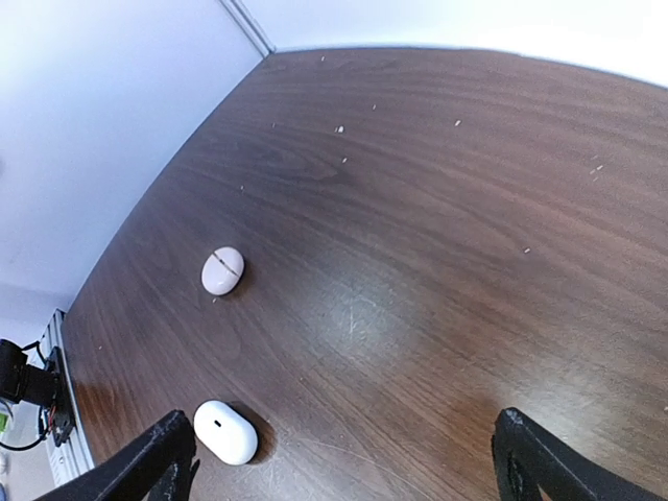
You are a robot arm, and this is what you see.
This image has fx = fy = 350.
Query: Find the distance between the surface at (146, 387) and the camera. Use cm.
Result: Somewhere near 33.6 cm.
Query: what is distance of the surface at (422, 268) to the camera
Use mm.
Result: The depth is 264 mm.
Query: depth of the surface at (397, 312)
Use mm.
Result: It's roughly 255 mm from the lens.
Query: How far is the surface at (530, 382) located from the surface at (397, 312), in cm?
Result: That's roughly 10.9 cm.
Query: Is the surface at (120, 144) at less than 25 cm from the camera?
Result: no
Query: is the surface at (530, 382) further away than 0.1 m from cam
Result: yes
